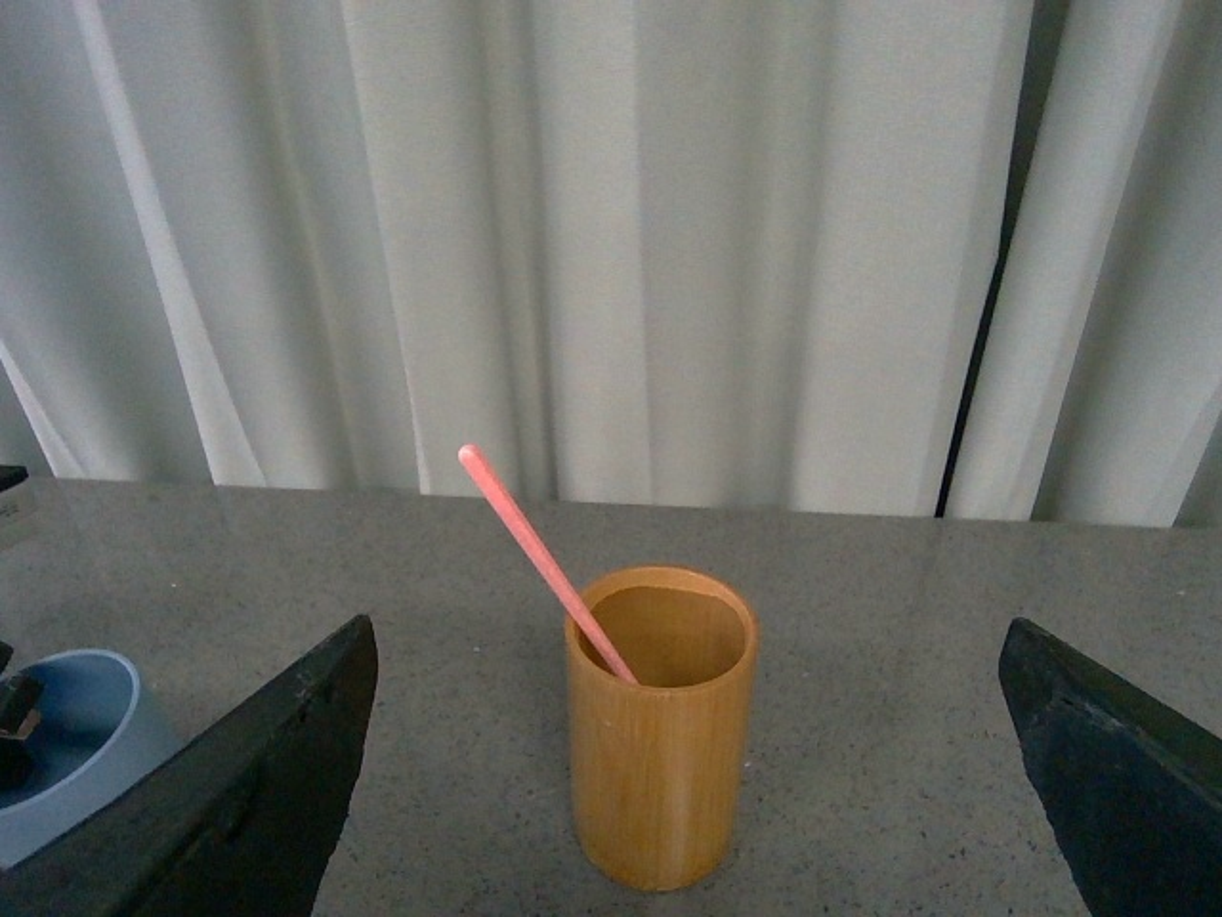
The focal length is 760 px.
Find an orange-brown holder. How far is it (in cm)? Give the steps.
Location: (661, 738)
Endpoints: (569, 728), (747, 728)
Size in pixels = 747 − 569 = 178 px
Actual size ≈ 7.6 cm
Depth = focal length × actual size ÷ size in pixels = 760 × 7.6 ÷ 178 = 32.4 cm
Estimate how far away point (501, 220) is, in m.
0.564
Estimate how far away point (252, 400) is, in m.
0.635
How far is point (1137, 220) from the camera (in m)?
0.522
